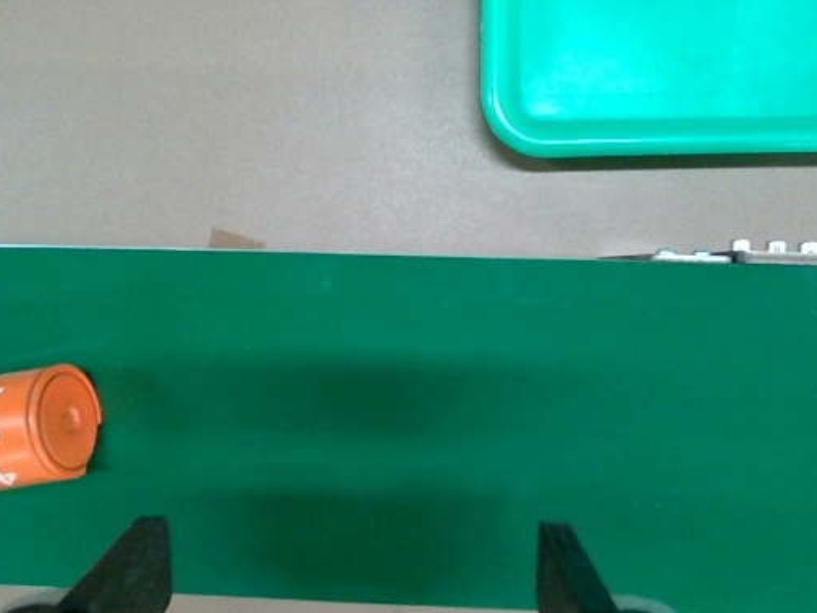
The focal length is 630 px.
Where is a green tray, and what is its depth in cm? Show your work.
Location: (348, 427)
Edges: (385, 600), (396, 257)
Size in the image = sqrt((396 - 385)^2 + (600 - 257)^2) = 343 px
True size ≈ 14.5 cm
Depth = focal length * true size / size in the image = 630 * 14.5 / 343 = 26.6 cm
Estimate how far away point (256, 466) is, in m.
0.263
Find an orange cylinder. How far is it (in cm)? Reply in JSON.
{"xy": [16, 429], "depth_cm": 22.0}
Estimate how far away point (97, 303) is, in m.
0.259
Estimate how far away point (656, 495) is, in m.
0.259
